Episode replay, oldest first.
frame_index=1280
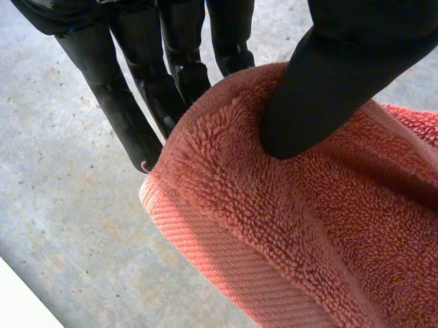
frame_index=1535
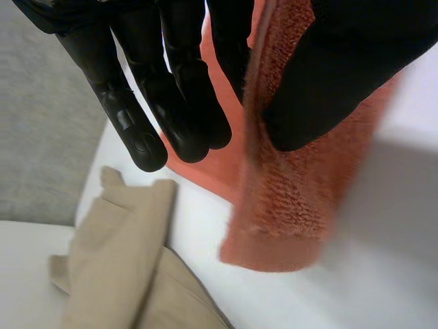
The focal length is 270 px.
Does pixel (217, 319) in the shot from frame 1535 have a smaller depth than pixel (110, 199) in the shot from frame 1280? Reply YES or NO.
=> YES
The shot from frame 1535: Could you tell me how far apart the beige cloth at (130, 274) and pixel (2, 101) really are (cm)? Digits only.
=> 51.5
